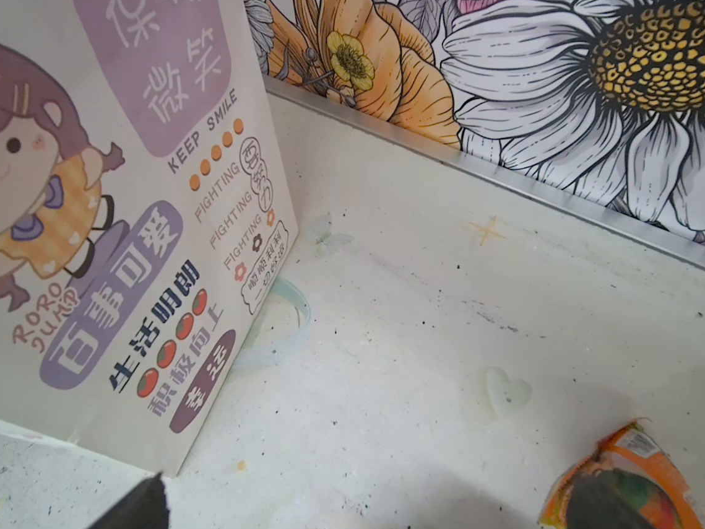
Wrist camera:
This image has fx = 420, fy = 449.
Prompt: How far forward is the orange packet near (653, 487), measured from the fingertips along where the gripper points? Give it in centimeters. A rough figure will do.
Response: around 8 centimeters

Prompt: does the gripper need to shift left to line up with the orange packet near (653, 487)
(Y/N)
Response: N

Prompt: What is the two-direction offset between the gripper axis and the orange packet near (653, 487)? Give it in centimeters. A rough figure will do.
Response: right: 15 centimeters, then down: 10 centimeters

